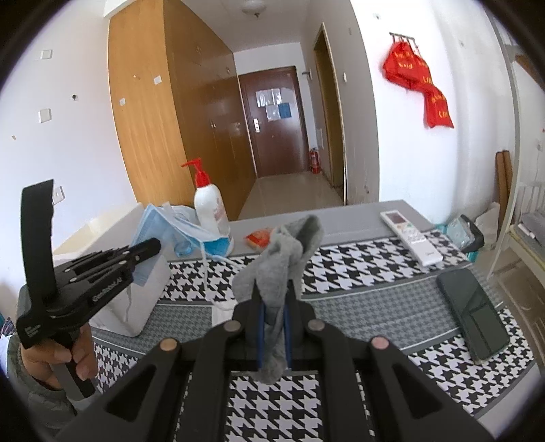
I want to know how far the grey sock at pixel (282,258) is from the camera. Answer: 96 mm
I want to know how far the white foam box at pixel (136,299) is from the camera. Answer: 262 mm
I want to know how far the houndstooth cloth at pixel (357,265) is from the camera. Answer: 324 mm
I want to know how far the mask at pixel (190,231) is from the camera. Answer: 192 mm
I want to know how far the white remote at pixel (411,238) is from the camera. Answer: 323 mm
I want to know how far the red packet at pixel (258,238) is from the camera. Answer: 418 mm
